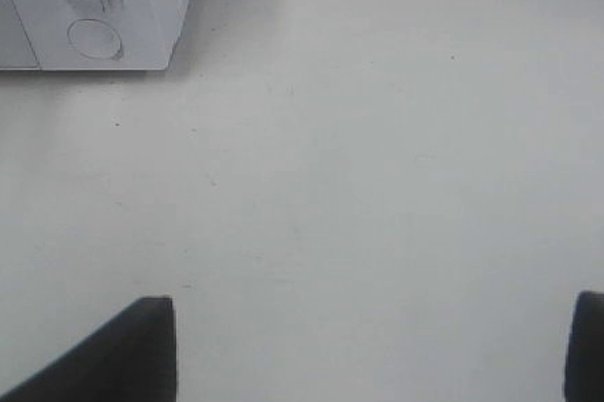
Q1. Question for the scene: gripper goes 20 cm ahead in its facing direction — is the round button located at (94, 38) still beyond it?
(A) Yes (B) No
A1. A

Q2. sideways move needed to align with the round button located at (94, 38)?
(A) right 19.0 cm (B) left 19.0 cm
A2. B

